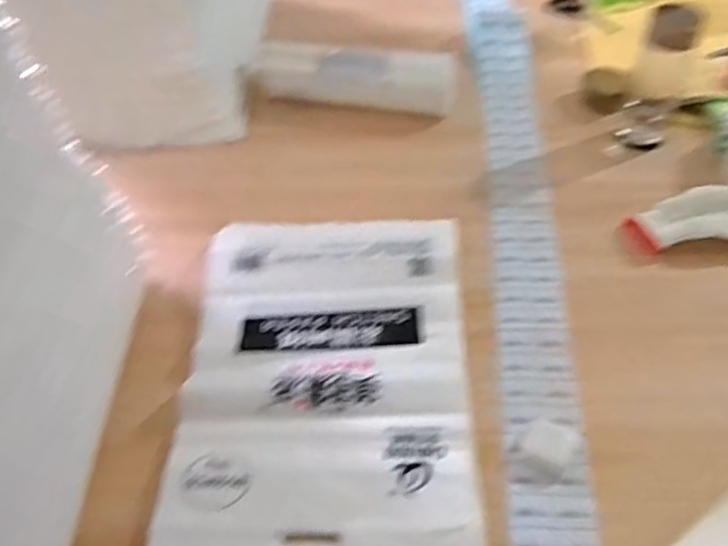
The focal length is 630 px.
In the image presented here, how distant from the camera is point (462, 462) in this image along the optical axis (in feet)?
1.954

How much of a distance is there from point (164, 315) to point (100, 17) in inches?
14.46

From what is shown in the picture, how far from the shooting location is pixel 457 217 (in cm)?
83.5

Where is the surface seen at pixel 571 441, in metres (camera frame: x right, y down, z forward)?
(0.205, 0.166, 0.609)

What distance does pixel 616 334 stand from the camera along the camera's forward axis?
69.3cm

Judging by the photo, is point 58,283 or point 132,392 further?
point 132,392

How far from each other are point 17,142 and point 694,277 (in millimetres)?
717

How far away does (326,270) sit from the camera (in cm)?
75.3

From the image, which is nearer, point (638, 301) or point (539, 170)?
point (638, 301)

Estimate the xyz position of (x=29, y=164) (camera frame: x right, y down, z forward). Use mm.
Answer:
(-292, -95, 564)

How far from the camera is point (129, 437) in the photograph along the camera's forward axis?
2.123ft

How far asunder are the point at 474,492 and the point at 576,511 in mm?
96

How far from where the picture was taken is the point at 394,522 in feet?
1.877

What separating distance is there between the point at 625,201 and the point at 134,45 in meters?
0.672

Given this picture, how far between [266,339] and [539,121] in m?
0.539

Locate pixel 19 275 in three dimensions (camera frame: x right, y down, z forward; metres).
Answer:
(-0.291, 0.003, 0.544)

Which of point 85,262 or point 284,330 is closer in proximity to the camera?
point 85,262

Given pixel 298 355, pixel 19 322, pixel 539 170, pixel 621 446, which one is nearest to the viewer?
pixel 19 322

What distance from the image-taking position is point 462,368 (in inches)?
26.29

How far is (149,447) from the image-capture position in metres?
0.646

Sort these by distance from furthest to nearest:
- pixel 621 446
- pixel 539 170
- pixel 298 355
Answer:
1. pixel 539 170
2. pixel 298 355
3. pixel 621 446

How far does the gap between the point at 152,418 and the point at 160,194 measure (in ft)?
1.232

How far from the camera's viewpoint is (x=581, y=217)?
0.813 metres
